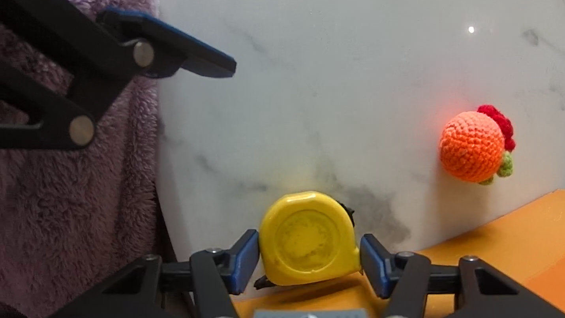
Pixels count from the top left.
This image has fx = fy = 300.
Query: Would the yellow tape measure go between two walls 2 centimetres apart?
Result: nope
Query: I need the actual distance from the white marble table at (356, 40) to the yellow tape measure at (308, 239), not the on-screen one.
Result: 12.1 centimetres
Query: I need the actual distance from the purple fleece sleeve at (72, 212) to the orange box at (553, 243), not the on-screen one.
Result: 25.9 centimetres
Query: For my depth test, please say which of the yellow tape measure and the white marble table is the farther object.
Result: the white marble table
